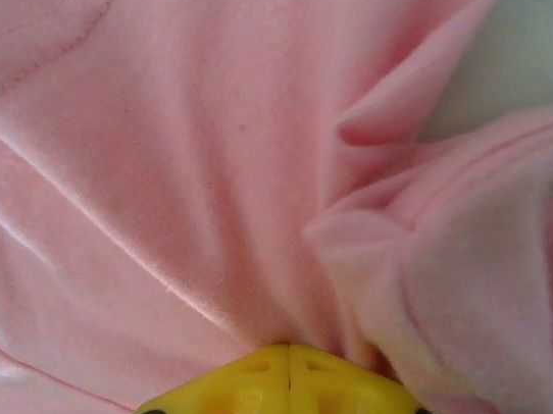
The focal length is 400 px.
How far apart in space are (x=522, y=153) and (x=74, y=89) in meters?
0.09

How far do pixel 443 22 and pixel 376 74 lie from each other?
0.042 ft

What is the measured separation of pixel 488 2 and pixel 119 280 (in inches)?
3.85

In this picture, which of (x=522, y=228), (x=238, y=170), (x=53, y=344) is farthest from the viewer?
(x=53, y=344)

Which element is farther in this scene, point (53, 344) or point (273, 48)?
point (53, 344)

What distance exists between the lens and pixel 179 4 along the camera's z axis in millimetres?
78

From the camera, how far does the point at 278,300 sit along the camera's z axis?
87 millimetres

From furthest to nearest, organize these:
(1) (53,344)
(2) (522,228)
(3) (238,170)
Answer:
1. (1) (53,344)
2. (3) (238,170)
3. (2) (522,228)

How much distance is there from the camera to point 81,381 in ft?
0.39

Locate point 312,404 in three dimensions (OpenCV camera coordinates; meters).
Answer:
(0.006, 0.032, 0.065)

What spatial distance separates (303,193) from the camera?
80 millimetres

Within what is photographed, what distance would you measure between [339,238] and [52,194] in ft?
0.25

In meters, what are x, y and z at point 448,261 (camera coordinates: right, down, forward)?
(0.027, 0.009, 0.063)

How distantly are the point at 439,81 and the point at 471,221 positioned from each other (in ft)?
0.08

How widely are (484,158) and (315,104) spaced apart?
0.100 feet

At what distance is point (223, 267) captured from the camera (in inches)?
3.47

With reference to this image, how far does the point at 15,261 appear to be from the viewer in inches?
4.49

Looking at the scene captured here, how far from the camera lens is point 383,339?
0.07 meters

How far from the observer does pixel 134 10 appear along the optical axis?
83 mm

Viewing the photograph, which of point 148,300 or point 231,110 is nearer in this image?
point 231,110

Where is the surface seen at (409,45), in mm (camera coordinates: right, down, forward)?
(22, -27, 67)

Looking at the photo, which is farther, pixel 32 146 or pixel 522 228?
pixel 32 146

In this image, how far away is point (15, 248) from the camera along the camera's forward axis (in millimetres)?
113
